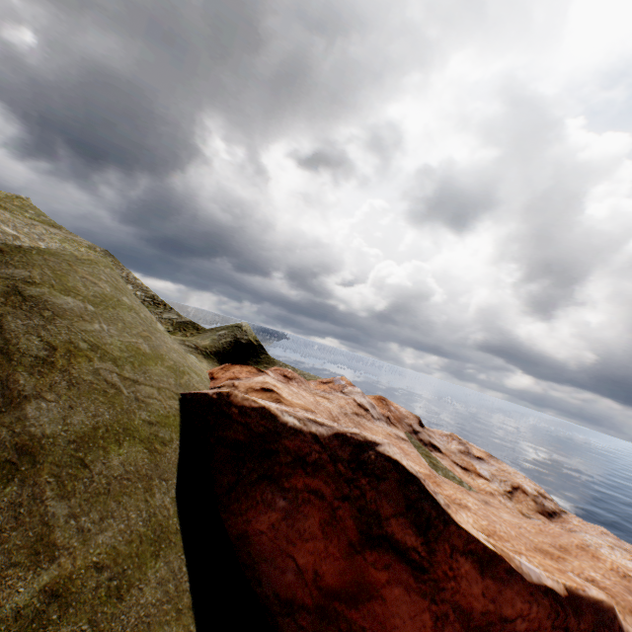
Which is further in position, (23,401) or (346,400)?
(346,400)

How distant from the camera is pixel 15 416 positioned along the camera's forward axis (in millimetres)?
9445

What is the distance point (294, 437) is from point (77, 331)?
1001 centimetres

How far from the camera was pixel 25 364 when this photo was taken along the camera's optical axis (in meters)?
10.5

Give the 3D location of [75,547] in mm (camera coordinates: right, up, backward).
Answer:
(-6486, -6246, -8523)

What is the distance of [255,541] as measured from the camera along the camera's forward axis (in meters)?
12.0

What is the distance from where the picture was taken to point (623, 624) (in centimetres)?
1418

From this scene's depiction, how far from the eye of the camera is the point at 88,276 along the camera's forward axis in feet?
52.6

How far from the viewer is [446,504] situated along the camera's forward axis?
42.4ft

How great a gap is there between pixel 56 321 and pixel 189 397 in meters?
6.13

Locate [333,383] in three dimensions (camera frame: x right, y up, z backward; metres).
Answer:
(1.51, -5.90, -27.55)

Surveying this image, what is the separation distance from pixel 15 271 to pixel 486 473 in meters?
38.6

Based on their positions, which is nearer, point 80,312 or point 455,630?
point 455,630

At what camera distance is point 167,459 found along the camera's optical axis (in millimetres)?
12227

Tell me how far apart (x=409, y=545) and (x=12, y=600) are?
11716mm

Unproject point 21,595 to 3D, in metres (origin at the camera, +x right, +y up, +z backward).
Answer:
(-6.84, -6.49, -7.33)

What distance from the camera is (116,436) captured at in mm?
11188

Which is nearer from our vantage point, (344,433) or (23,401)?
(23,401)

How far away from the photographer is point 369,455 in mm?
13211

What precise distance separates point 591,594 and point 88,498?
65.7 ft

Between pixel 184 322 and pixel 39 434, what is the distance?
107ft

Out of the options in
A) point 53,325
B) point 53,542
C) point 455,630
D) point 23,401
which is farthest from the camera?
point 53,325

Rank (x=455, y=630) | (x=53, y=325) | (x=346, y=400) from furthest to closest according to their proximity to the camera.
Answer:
(x=346, y=400) > (x=53, y=325) > (x=455, y=630)
